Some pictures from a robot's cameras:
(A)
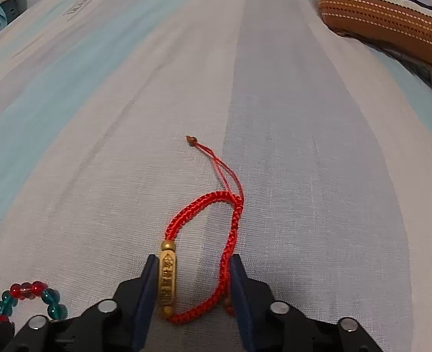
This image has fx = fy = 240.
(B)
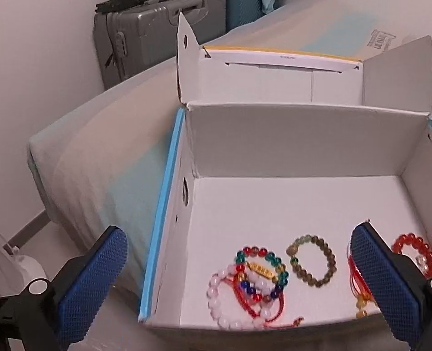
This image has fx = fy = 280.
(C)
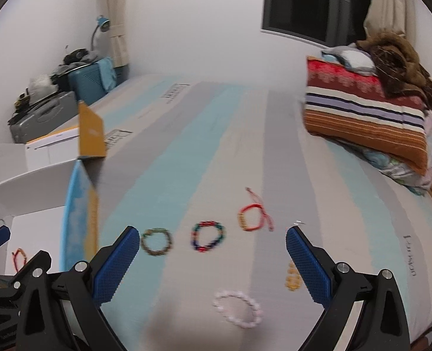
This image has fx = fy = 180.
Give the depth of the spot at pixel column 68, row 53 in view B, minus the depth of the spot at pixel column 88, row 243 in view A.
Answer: 67.0 centimeters
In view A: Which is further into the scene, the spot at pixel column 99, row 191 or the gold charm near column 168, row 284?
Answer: The spot at pixel column 99, row 191
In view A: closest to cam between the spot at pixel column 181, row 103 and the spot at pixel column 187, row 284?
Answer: The spot at pixel column 187, row 284
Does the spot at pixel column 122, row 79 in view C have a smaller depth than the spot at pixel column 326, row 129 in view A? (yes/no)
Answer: No
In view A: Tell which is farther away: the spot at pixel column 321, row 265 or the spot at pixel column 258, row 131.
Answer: The spot at pixel column 258, row 131
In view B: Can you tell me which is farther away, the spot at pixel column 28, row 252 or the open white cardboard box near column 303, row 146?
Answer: The spot at pixel column 28, row 252
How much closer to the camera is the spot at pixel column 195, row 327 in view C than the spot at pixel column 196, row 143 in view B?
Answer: 14.6 centimeters
